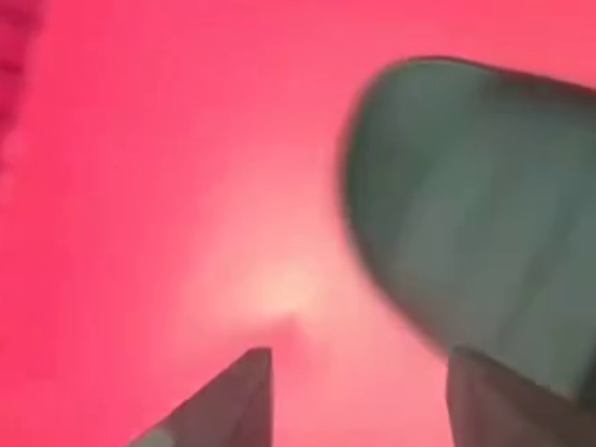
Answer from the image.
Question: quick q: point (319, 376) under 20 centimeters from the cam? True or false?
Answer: False

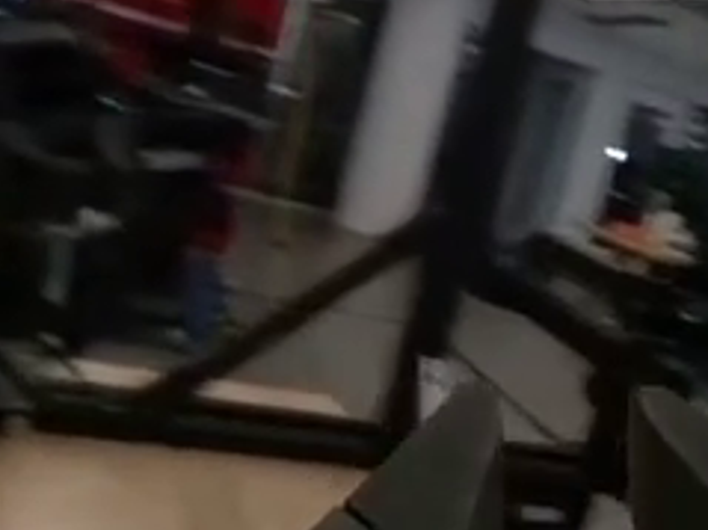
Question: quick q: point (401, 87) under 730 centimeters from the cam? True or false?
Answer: True

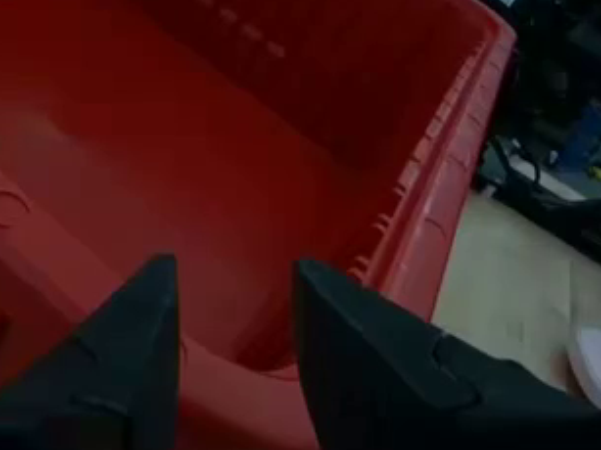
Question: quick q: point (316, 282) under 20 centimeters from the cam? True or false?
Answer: True

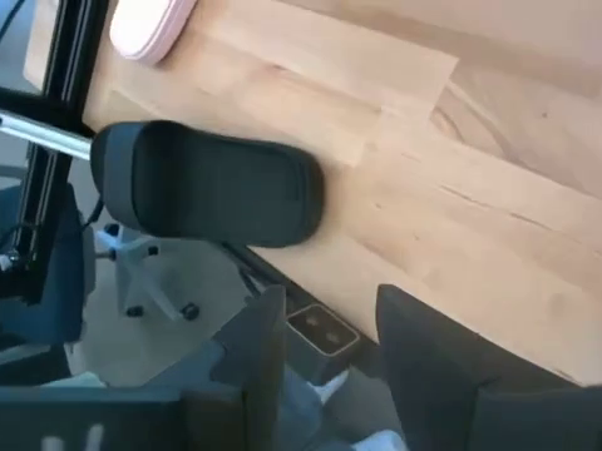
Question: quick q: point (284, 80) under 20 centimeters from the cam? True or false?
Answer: False

